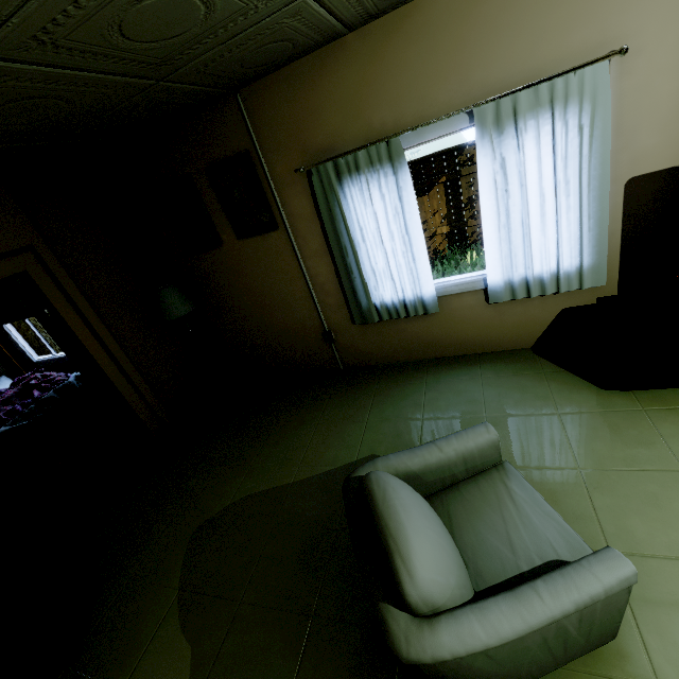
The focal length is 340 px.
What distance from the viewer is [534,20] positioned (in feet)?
6.95

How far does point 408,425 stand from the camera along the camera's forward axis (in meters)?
2.88

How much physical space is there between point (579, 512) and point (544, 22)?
9.68 ft

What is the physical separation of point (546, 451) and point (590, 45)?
2.59m

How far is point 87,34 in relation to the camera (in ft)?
4.40

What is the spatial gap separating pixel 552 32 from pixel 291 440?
3.54 m

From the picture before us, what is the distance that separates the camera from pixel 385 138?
2598 mm

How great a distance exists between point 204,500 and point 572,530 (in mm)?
2642

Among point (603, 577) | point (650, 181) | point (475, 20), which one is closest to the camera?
point (603, 577)

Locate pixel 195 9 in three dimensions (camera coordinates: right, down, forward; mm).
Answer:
(-607, -1396, 1435)

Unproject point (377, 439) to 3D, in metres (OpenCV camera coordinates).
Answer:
(0.32, 0.84, 2.86)

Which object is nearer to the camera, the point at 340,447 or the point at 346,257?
the point at 340,447

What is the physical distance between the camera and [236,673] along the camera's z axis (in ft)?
5.80

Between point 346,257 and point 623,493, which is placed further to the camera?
point 346,257

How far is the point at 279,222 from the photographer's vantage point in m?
3.26

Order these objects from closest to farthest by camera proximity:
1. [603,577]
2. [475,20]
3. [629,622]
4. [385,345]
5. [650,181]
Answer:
1. [603,577]
2. [629,622]
3. [475,20]
4. [650,181]
5. [385,345]

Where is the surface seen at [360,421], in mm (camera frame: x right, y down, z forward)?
(190, 754, 3115)

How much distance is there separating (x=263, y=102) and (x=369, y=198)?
1147mm

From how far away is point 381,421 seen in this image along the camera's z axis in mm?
3027

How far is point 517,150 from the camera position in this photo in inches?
96.1

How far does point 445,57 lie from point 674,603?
3275 mm

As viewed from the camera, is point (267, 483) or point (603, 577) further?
point (267, 483)

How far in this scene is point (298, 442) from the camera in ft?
10.3
